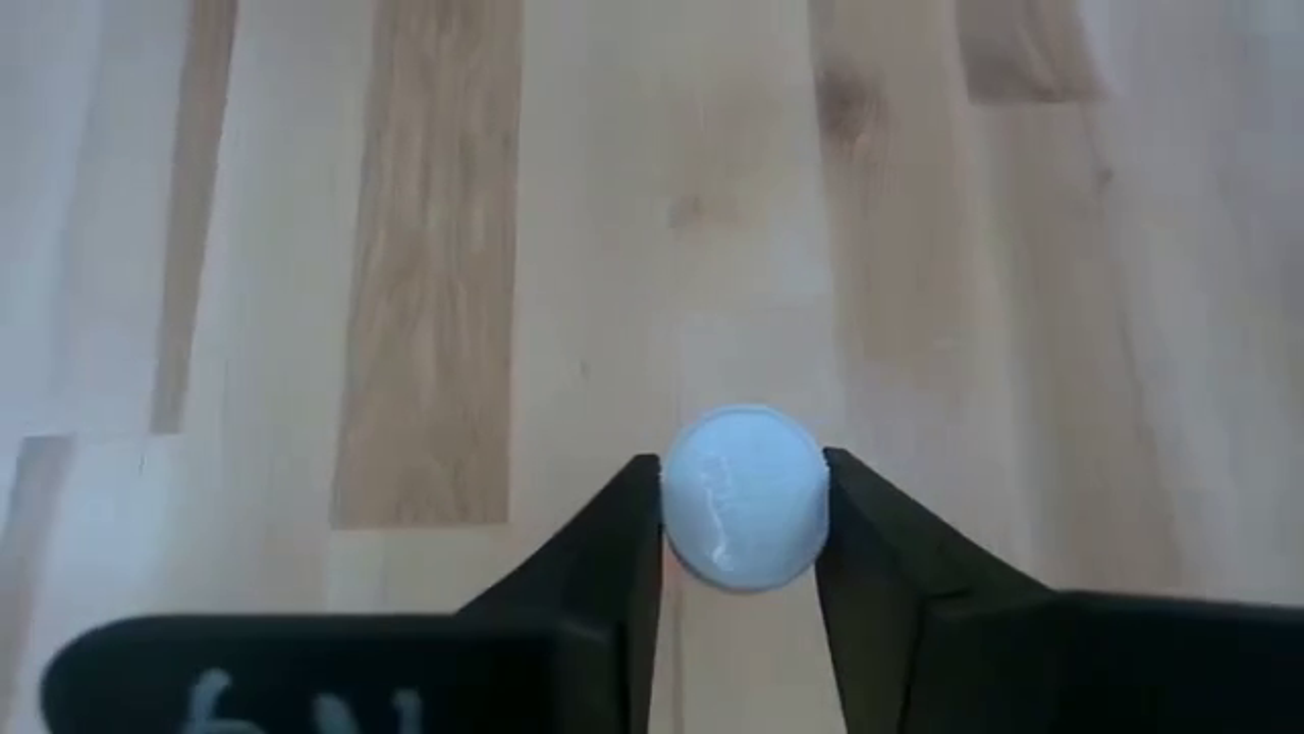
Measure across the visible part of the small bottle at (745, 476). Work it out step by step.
True size ≈ 2.7 cm
Opposite edges: (745, 404), (745, 592)
Size in the image = 592 - 404 = 188 px
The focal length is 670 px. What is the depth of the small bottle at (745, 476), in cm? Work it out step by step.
Distance from the camera = focal length * true size / size in the image = 670 * 2.7 / 188 = 9.6 cm
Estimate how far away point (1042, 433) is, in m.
0.169
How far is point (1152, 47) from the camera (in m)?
0.194
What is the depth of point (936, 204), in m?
0.185
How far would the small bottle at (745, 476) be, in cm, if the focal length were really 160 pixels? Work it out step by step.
Distance from the camera = focal length * true size / size in the image = 160 * 2.7 / 188 = 2.3 cm
